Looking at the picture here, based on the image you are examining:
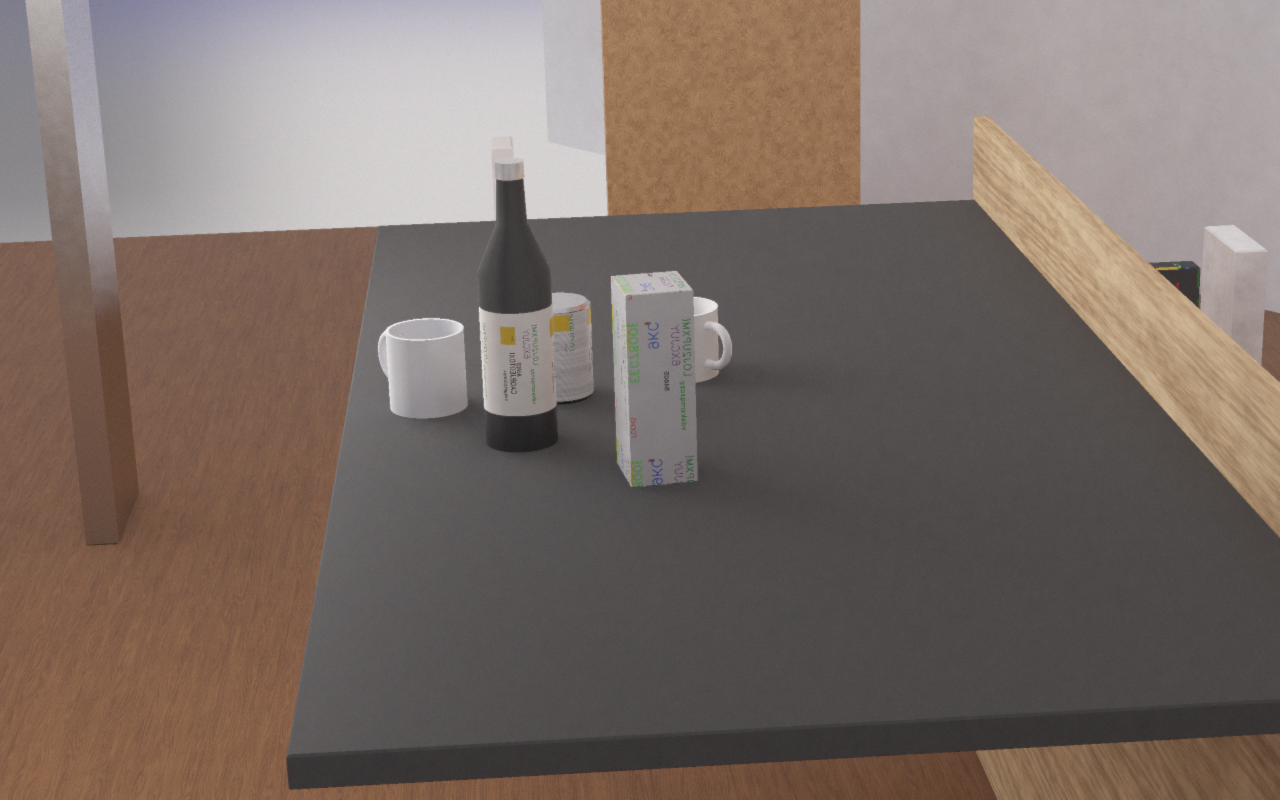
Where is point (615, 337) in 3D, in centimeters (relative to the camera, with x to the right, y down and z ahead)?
(-2.4, -6.2, 230.1)

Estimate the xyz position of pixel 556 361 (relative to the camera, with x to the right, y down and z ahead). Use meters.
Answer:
(-0.092, -0.042, 2.527)

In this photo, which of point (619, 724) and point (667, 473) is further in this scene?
point (667, 473)

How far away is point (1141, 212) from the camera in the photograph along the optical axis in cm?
613.8

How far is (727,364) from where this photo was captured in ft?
8.760

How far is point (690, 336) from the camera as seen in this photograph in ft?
7.389

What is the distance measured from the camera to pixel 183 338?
5.928 meters

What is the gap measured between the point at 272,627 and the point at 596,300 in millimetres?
1448

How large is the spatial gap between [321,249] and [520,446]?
4479 millimetres

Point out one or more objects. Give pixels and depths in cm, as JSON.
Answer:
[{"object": "bottle", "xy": [516, 325], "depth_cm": 235.5}]

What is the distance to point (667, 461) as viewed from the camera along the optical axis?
2.287 metres

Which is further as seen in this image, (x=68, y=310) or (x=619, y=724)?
(x=68, y=310)

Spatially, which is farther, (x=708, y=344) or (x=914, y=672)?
(x=708, y=344)

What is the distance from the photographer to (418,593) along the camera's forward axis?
204.7 cm

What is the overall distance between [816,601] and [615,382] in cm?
41.4

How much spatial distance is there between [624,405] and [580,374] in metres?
0.263

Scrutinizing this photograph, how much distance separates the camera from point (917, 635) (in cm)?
193.0

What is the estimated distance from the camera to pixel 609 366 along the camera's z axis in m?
2.676
